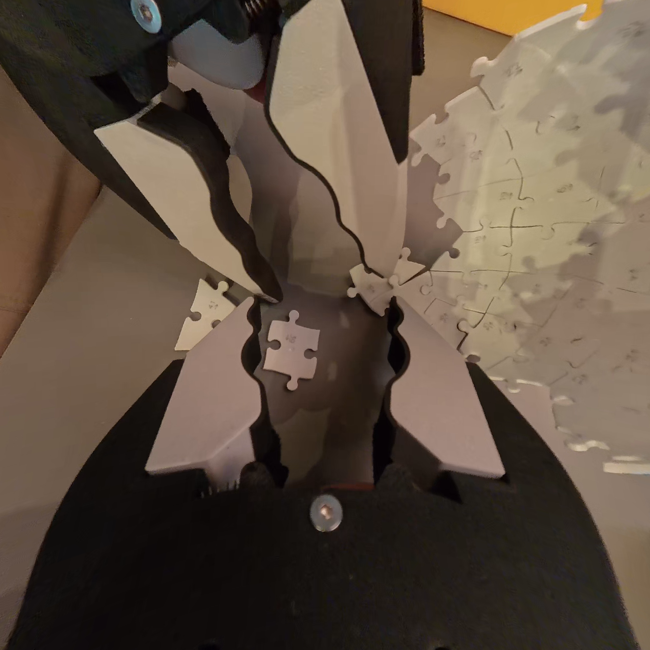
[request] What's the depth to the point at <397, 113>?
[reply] approximately 7 cm
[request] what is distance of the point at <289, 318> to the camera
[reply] approximately 15 cm
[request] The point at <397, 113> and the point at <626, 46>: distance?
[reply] approximately 8 cm
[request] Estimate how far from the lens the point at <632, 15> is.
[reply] approximately 8 cm
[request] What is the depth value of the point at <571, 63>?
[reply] approximately 9 cm
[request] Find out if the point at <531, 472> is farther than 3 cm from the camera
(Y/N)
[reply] Y
